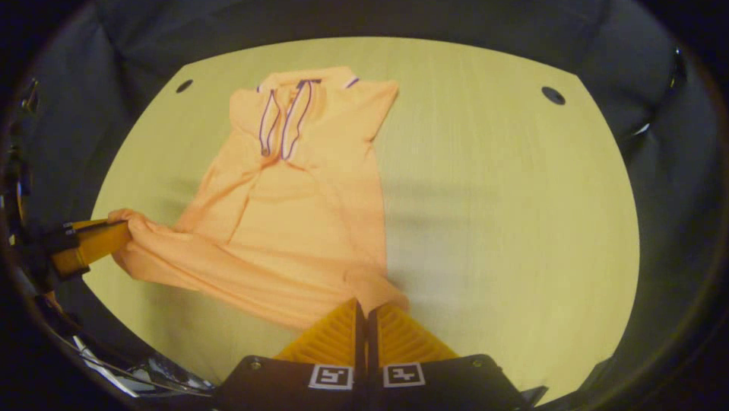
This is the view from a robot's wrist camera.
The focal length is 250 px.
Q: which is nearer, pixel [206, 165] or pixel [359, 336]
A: Pixel [359, 336]
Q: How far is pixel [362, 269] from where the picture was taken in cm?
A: Approximately 23.5 cm
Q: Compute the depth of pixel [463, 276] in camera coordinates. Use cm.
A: Approximately 22.7 cm
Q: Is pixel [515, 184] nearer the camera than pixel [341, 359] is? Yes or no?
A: No
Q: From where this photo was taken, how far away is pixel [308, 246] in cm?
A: Approximately 25.0 cm
